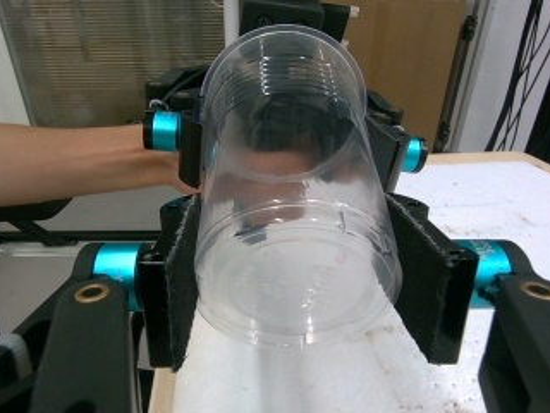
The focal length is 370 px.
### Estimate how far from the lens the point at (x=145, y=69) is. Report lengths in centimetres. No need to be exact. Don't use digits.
One hundred ninety-five centimetres

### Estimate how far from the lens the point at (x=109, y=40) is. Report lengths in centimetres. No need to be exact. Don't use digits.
One hundred eighty-six centimetres

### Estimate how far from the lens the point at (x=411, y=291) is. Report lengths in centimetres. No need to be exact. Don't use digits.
Nine centimetres

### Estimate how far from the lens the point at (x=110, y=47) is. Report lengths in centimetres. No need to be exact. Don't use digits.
One hundred eighty-eight centimetres

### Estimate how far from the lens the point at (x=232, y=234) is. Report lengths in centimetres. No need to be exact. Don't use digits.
Eight centimetres

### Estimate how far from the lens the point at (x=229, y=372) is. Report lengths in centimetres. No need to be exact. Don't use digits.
Twenty-five centimetres

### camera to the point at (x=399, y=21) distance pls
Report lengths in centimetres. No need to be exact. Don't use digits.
One hundred sixty-nine centimetres

